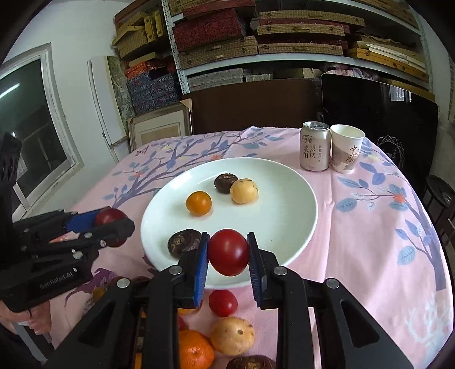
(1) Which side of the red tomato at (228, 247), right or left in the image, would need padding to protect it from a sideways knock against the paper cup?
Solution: Right.
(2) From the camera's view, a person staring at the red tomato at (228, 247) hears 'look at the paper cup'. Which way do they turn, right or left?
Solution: Right.
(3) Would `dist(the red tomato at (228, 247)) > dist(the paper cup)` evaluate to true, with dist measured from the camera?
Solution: No.
